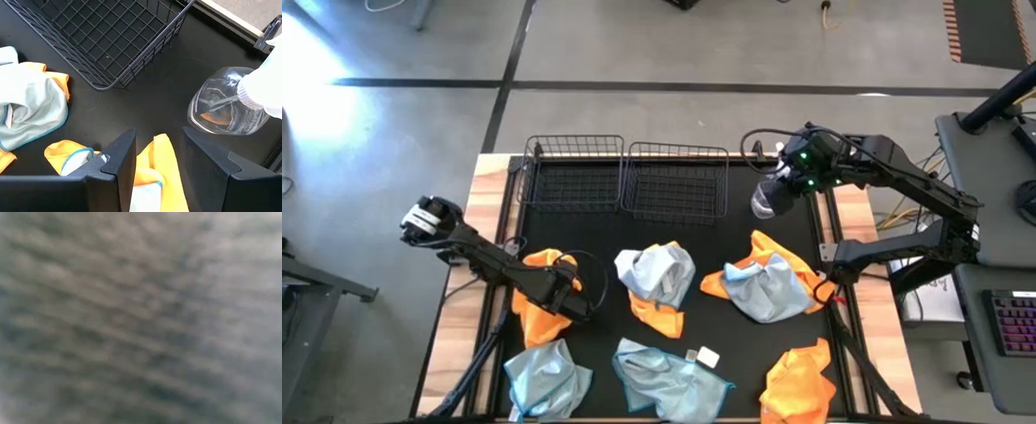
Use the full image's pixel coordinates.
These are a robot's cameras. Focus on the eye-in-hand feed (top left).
Which direction and how far sideways to align the fingertips with the spray bottle near [234, 109]? I need it in millimeters. Use signs: + is right.
Answer:
+81
Along the tool's pointing axis, how far past the tip is the spray bottle near [234, 109]? I need it in millimeters.
Answer:
87
